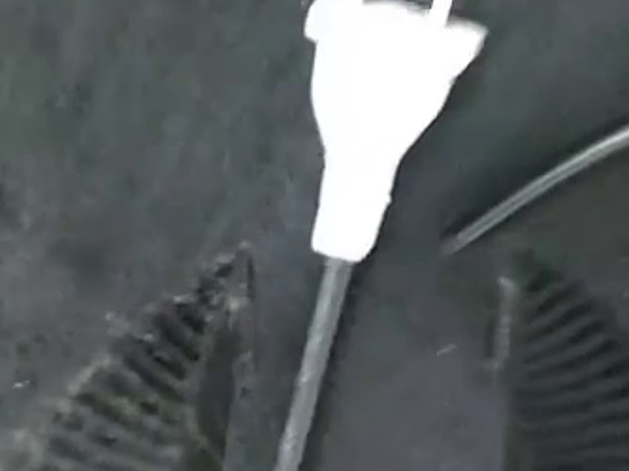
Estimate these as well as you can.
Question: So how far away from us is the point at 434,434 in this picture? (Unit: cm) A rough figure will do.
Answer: 15 cm

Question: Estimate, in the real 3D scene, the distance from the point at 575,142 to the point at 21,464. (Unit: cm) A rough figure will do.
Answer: 9 cm

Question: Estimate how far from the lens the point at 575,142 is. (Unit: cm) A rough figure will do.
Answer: 13 cm

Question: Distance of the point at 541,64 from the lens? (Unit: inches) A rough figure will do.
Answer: 5 in

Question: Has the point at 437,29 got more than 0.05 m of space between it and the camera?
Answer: yes

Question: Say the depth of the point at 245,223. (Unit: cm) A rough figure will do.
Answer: 14 cm

